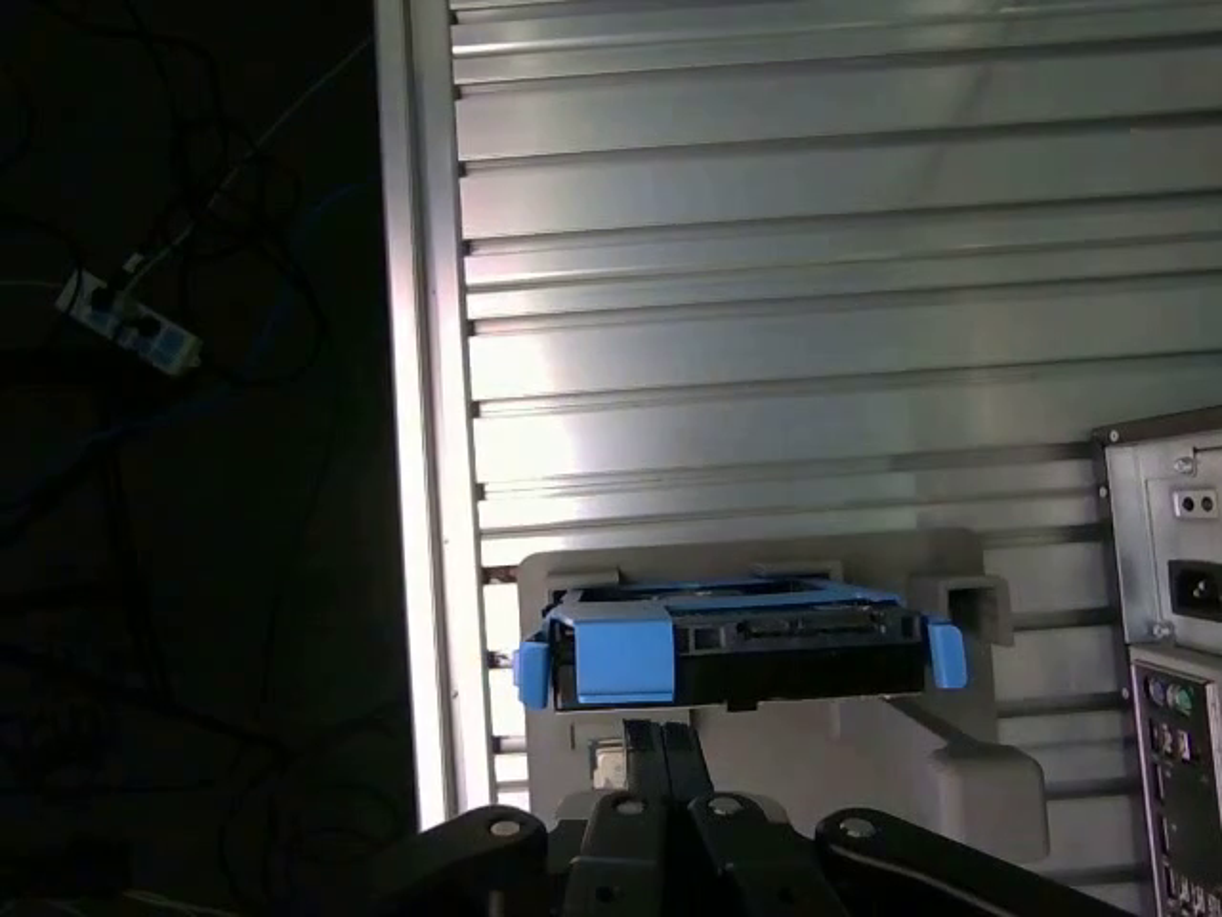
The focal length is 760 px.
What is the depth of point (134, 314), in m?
1.19
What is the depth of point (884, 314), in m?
0.36
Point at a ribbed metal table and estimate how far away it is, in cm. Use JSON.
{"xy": [764, 287], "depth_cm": 36.6}
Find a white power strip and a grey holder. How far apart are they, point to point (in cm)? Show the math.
White power strip: at (132, 323), depth ≈ 118.7 cm
Grey holder: at (974, 776), depth ≈ 21.0 cm
Gap across the image ≈ 91.8 cm
Depth gap = 118.7 − 21.0 = 97.7 cm
Straight-line distance = √(gap across the image² + depth gap²) = √(91.8² + 97.7²) = 134.1 cm
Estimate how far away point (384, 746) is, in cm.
117.6
